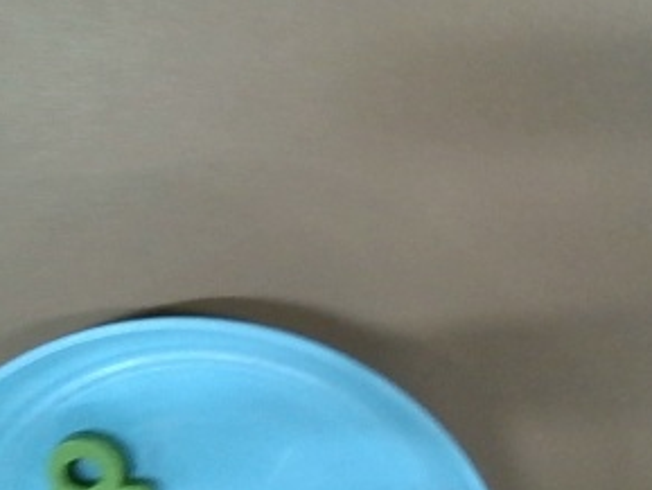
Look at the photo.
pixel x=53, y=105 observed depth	27.0 centimeters
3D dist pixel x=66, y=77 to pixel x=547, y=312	16.4 centimeters
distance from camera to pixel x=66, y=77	26.9 centimeters
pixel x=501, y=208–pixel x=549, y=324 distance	4.1 centimeters
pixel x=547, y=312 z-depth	27.5 centimeters
